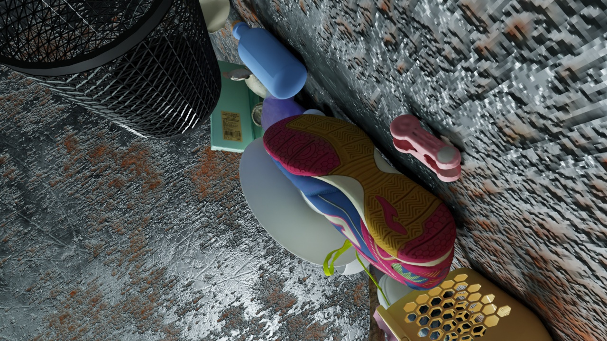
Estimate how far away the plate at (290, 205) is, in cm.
63.4
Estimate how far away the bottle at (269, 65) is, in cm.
51.5
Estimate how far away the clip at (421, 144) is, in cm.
28.8
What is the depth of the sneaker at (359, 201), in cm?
43.9
